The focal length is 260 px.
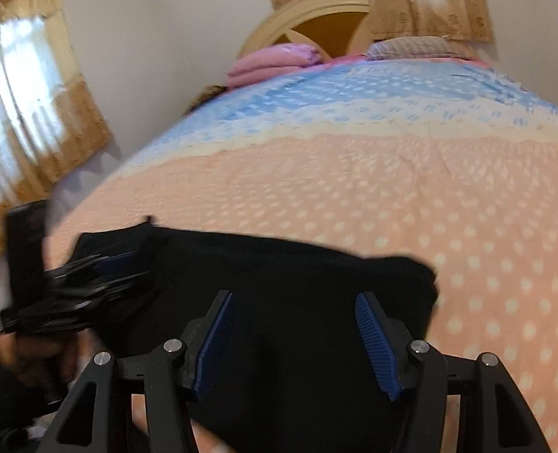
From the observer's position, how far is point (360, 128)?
37.1 centimetres

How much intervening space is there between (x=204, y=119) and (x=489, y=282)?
1000 mm

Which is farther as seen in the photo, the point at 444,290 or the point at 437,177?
the point at 437,177

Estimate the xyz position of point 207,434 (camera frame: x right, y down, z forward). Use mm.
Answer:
(-44, 121, 108)

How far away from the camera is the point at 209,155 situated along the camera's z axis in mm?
508

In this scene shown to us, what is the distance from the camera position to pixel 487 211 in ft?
0.475

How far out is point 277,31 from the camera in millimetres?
1451

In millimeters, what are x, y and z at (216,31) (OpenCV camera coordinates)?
(-542, -1616, 1609)

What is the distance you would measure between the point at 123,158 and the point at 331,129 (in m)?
1.815

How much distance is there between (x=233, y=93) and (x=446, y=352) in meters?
1.516

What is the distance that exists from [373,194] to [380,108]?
0.320 meters

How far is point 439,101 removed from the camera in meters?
0.391

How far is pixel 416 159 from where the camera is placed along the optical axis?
0.244 metres

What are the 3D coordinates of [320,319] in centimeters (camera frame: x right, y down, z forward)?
(2.2, 5.1, 13.1)

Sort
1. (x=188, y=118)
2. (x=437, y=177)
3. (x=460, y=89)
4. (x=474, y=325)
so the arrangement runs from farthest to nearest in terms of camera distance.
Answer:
(x=188, y=118), (x=460, y=89), (x=437, y=177), (x=474, y=325)

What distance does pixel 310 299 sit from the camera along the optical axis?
14.1 cm

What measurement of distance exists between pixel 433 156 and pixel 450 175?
5.6cm

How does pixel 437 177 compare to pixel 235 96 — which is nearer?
pixel 437 177

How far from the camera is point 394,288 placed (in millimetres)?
116

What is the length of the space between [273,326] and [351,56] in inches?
70.27

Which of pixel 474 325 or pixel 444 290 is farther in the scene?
pixel 444 290

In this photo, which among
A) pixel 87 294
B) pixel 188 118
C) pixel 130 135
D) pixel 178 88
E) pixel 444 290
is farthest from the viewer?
pixel 178 88

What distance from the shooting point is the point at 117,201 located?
0.520 meters
